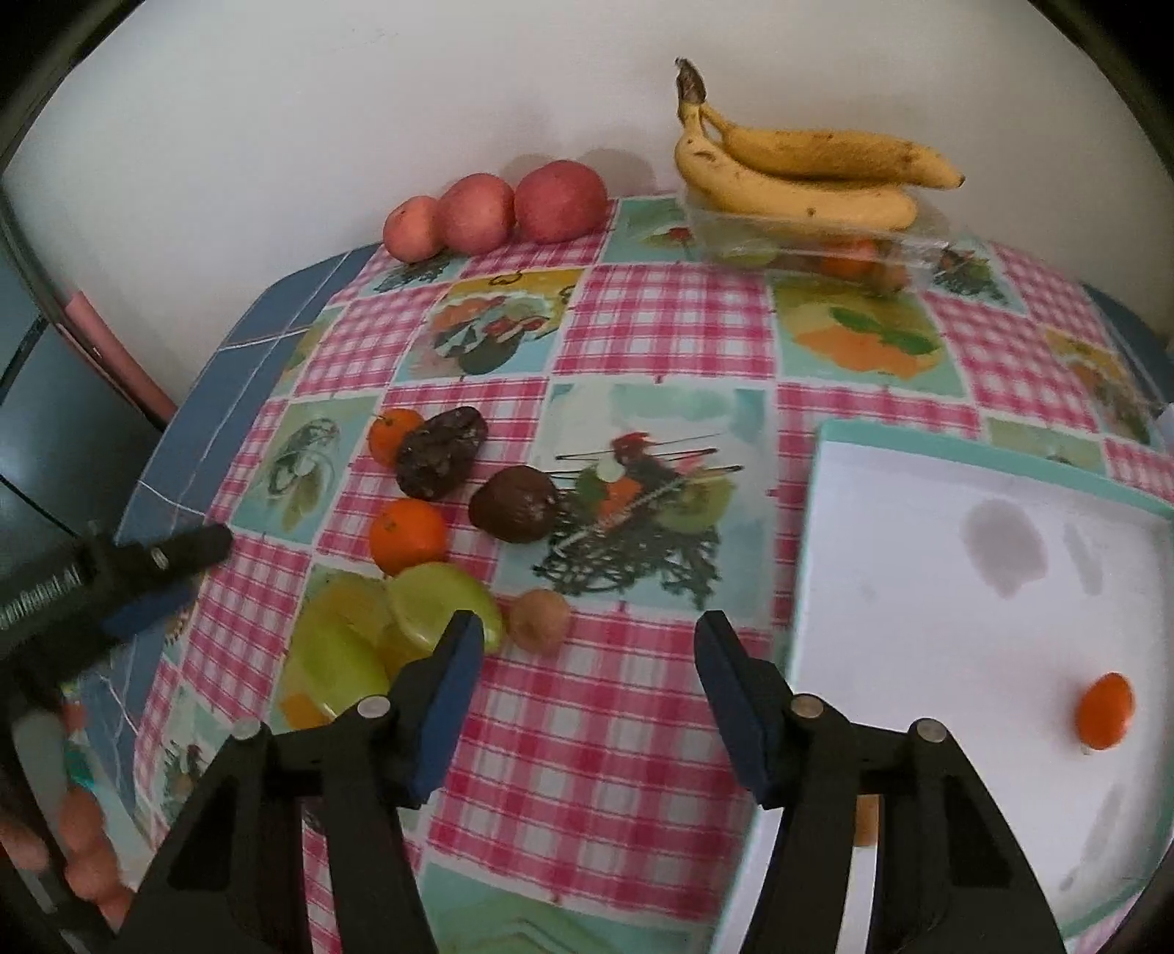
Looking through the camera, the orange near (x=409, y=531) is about 190 mm away.
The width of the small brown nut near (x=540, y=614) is 24 mm.
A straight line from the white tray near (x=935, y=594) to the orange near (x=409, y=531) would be 233 mm long.
